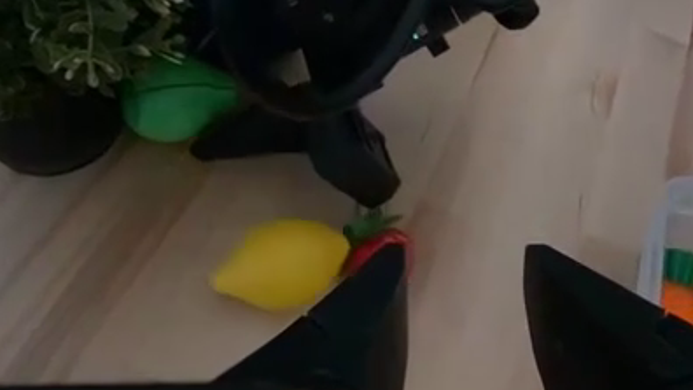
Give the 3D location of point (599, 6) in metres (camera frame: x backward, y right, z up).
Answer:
(-0.427, 0.202, 0.151)

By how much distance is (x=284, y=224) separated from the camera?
0.927 ft

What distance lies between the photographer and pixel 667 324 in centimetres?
6.8

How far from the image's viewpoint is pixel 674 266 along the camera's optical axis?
10.44 inches

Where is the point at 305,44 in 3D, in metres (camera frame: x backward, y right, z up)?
(-0.226, -0.016, 0.060)

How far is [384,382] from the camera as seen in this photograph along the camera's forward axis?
77mm

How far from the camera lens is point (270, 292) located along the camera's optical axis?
273mm

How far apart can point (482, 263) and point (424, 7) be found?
0.532 feet

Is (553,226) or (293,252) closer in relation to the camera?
(293,252)

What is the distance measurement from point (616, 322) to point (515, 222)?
0.864 ft

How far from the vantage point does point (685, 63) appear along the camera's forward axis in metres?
0.402

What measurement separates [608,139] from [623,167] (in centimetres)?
2.3

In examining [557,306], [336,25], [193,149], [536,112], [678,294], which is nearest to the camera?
[557,306]

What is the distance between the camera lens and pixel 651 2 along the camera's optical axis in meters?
0.434

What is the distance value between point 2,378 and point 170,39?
0.175 meters

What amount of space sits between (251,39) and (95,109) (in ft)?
0.432

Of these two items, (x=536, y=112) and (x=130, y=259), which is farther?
(x=536, y=112)

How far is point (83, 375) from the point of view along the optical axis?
27.3 cm

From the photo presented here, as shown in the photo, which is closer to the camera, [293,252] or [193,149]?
[293,252]

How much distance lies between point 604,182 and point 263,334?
0.224 metres

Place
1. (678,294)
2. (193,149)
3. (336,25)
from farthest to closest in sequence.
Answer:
(193,149)
(678,294)
(336,25)

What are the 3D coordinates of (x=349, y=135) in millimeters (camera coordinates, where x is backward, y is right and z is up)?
(-256, 2, 27)

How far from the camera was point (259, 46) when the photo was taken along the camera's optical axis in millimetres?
219
